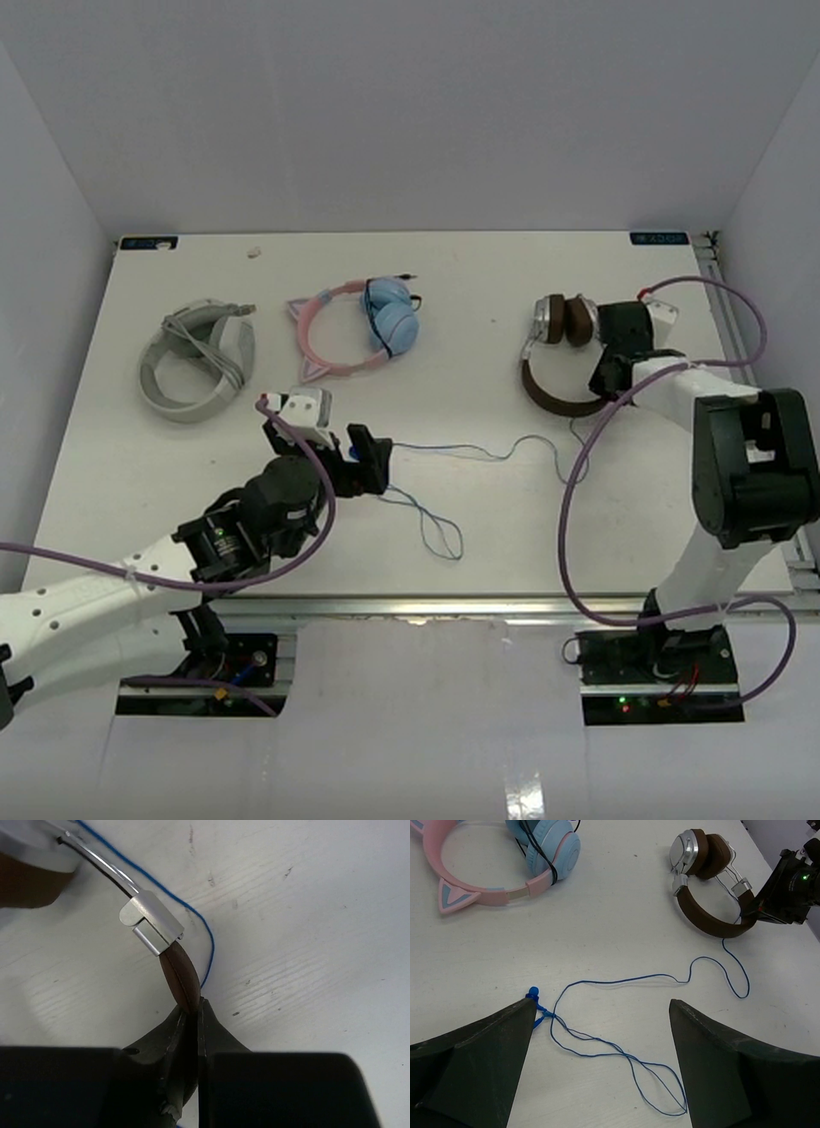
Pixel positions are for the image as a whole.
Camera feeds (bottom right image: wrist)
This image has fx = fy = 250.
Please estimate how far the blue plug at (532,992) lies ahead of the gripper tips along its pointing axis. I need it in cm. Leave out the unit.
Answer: 9.5
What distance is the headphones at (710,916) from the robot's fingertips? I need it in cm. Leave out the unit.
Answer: 34.3
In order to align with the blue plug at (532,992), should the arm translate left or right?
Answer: left
